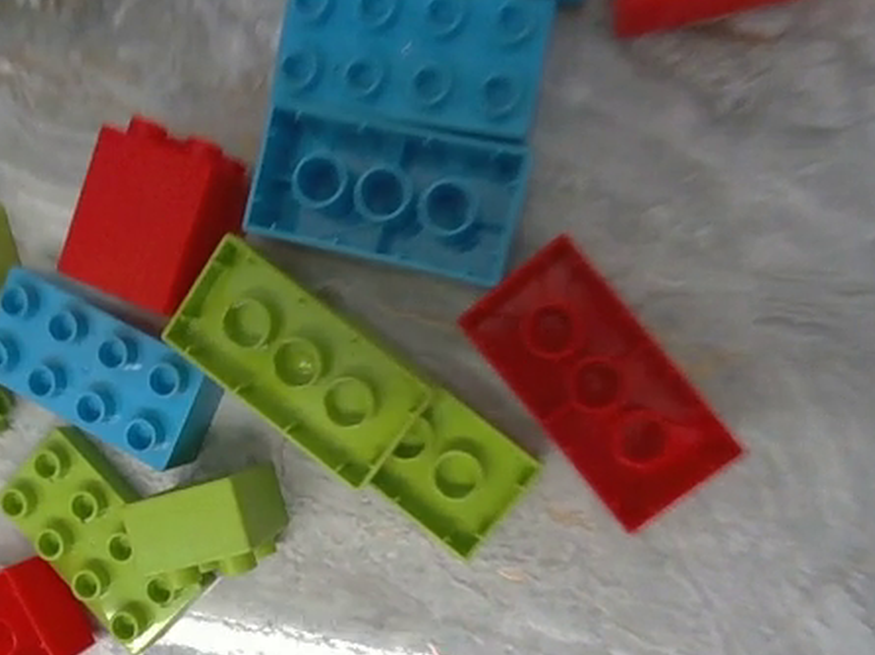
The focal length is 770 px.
Which side edge, left or right, could the blue brick at x=54, y=349 reach with the shorter sideways trip? -> left
An arrow drawn on the photo from the red lego at x=553, y=329 to the blue brick at x=54, y=349 points which way horizontally, left or right? -> left
